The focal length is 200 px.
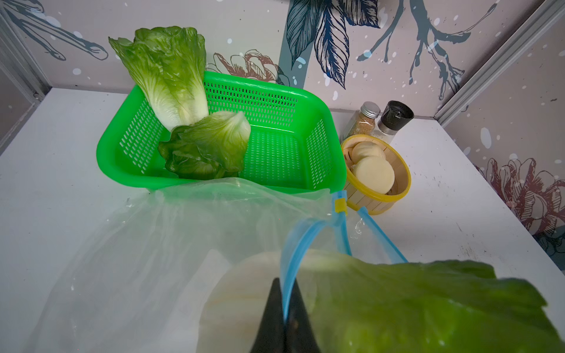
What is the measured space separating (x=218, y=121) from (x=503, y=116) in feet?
2.76

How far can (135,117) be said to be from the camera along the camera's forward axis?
33.2 centimetres

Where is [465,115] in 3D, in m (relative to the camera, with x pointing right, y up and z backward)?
(0.658, 0.192, -0.705)

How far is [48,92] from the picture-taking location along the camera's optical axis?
46.1 cm

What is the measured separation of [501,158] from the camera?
61.6cm

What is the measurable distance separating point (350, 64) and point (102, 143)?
1.976ft

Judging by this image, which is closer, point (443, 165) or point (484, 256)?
point (484, 256)

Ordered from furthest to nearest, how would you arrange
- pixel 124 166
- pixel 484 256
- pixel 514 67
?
pixel 514 67, pixel 484 256, pixel 124 166

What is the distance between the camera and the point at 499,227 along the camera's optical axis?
0.49m

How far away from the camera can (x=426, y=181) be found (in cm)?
52.7

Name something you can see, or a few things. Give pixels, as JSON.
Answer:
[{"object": "bright green plastic mesh basket", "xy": [263, 107]}]

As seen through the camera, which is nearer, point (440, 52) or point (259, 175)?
point (259, 175)

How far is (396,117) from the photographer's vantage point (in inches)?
17.01

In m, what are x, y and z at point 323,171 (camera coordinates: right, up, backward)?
(0.083, 0.003, -0.387)

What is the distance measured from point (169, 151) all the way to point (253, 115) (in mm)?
221

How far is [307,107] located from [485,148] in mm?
647

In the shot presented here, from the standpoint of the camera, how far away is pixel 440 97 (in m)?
0.73

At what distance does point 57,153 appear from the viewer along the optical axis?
355 mm
